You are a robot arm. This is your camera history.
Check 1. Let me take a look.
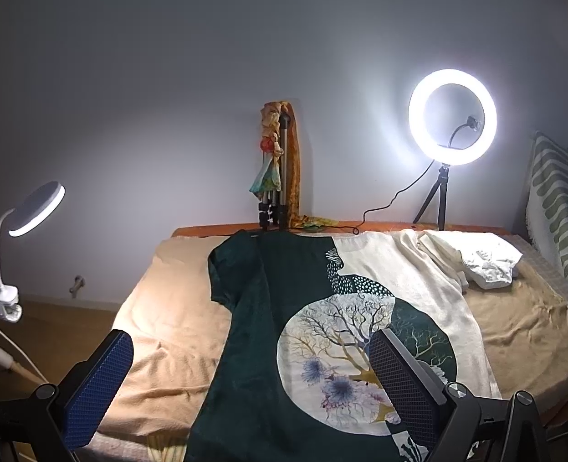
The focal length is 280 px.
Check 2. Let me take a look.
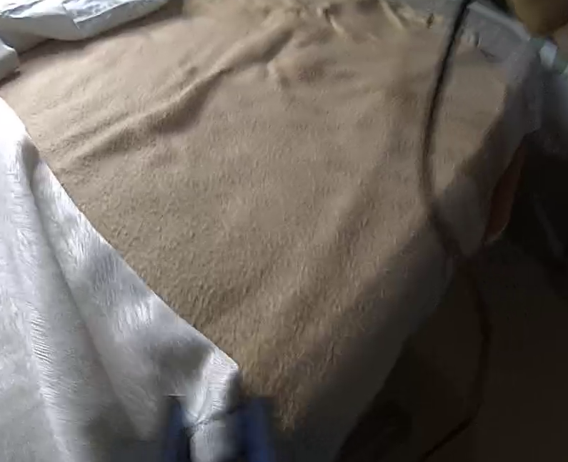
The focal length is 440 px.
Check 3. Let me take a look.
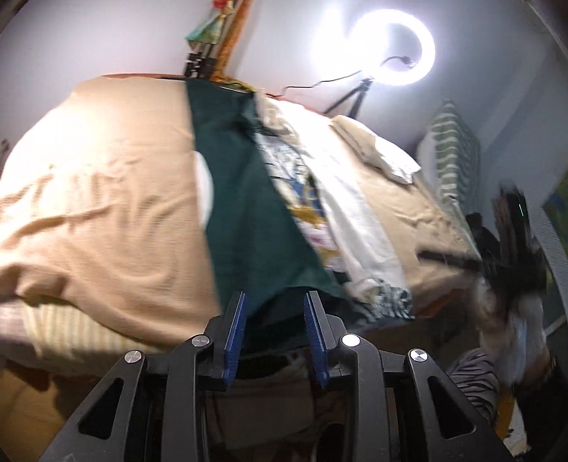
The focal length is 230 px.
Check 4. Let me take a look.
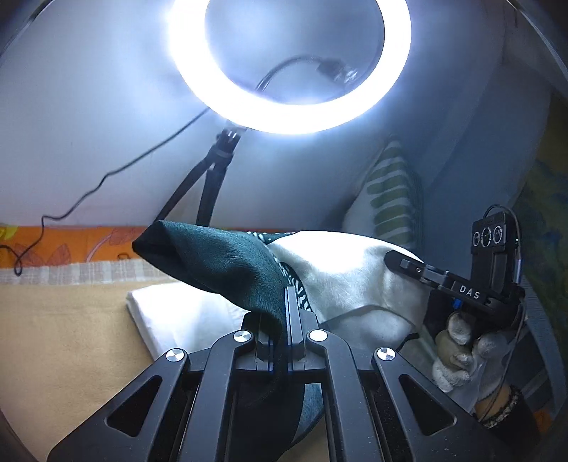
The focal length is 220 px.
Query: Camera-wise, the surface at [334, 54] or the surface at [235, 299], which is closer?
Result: The surface at [235, 299].
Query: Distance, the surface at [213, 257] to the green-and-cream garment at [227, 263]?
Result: 0.7 cm.
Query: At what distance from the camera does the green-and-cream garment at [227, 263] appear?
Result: 9.5 cm.
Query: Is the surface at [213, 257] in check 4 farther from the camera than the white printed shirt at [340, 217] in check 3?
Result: No.
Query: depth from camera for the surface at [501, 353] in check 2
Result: 60.4 cm.
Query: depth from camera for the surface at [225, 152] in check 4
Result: 24.9 cm.
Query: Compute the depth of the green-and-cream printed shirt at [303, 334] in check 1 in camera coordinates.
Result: 39.2 cm.
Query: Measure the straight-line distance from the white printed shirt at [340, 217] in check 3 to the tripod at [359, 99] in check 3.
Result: 54.2 cm.
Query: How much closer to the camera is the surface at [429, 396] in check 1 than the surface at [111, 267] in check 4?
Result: 14.1 cm.
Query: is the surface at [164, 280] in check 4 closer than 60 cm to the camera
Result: Yes.
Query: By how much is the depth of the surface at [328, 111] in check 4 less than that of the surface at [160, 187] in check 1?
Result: 47.4 cm.
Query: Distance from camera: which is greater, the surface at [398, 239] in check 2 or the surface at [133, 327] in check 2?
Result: The surface at [398, 239] in check 2.
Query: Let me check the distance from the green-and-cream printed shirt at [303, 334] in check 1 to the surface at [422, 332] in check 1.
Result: 19.7 cm.
